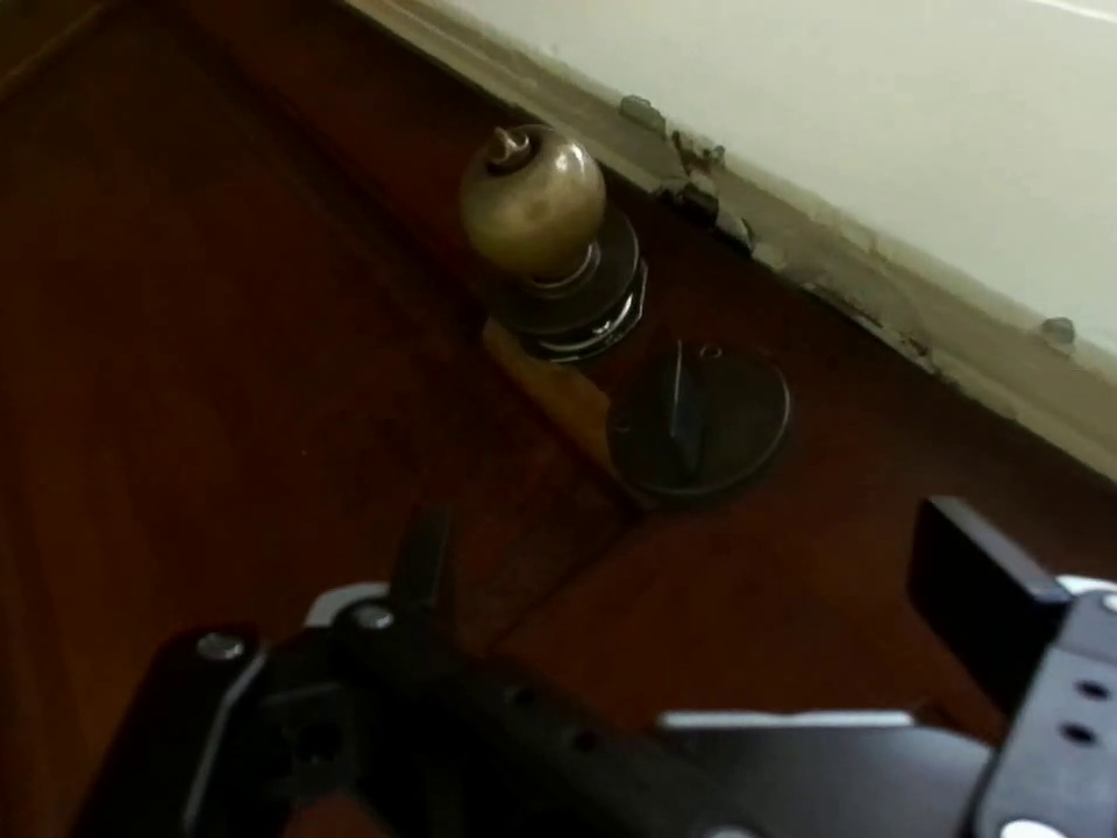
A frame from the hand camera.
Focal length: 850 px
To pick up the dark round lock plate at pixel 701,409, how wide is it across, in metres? My estimate is 0.062 meters.
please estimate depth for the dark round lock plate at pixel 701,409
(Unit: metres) It's about 0.288 meters away.
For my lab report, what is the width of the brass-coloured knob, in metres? Best guess: 0.051 meters.
